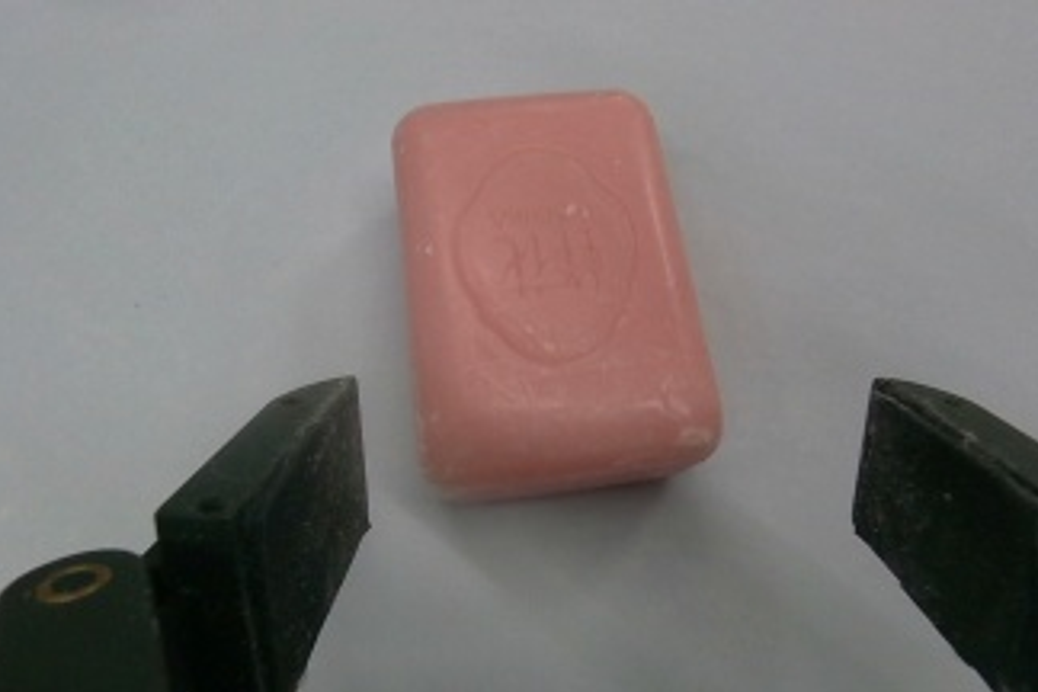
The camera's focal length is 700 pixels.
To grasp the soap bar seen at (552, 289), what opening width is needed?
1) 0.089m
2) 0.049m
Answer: 2)
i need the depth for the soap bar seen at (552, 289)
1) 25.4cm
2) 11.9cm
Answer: 2)
